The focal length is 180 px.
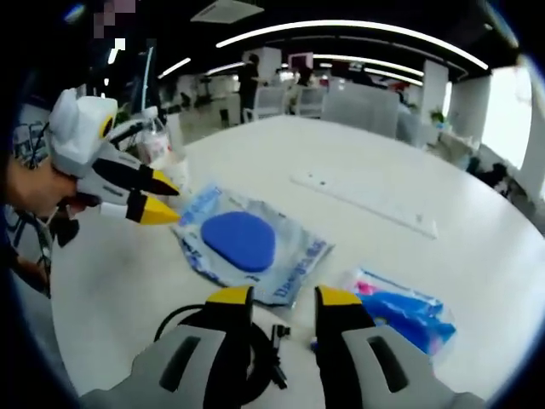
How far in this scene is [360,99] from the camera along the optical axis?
86.0 cm

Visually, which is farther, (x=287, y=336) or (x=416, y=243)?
(x=416, y=243)

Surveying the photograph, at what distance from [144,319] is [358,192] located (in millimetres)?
385

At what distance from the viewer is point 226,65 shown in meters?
3.830

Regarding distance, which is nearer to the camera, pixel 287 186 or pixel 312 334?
pixel 312 334

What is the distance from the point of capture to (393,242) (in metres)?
0.220

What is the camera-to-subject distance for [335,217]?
0.866 ft

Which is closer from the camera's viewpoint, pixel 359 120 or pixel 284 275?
pixel 284 275

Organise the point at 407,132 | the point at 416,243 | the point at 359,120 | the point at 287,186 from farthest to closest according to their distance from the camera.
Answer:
1. the point at 407,132
2. the point at 359,120
3. the point at 287,186
4. the point at 416,243

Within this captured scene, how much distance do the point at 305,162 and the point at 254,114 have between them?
217.1cm

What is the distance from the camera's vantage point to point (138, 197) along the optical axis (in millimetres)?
149

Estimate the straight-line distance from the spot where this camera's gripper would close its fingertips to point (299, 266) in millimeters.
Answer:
56

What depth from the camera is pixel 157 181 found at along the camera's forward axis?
192 mm

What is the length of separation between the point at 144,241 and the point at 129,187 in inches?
3.71

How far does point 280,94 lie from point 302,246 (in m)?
2.533

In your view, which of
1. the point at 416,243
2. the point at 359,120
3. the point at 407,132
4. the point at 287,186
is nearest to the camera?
the point at 416,243

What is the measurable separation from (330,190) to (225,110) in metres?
4.578

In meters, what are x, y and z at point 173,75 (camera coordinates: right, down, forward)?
(-2.986, -3.674, 3.339)

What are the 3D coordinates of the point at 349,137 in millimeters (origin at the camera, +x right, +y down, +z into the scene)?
(256, -260, 603)

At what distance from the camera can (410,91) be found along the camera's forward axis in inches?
126.85

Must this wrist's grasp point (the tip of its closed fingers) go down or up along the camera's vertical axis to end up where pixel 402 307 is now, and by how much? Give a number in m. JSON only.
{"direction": "down", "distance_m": 0.038}

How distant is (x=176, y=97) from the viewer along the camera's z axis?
12.317ft

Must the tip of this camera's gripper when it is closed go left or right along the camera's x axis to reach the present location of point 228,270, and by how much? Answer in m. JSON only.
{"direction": "left", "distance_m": 0.069}

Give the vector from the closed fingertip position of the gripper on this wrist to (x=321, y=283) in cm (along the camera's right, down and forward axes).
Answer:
(3.3, 2.7, 5.3)

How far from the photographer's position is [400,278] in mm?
174

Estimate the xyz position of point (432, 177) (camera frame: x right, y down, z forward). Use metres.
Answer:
(0.446, -0.088, 0.388)

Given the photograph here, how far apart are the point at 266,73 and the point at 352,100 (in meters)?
4.283
